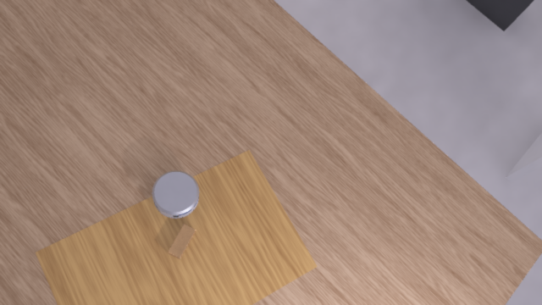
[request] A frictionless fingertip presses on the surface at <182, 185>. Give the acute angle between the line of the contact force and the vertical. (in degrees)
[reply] 0 deg.
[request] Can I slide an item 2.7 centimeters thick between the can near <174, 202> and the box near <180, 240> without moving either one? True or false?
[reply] False.
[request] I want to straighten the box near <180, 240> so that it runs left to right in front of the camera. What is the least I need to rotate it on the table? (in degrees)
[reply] 65 deg.
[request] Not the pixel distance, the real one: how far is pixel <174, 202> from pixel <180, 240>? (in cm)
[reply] 7.0 centimeters.
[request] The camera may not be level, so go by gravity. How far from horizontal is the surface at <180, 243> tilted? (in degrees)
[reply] 1 deg.
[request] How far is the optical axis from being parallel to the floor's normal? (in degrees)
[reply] 23 deg.
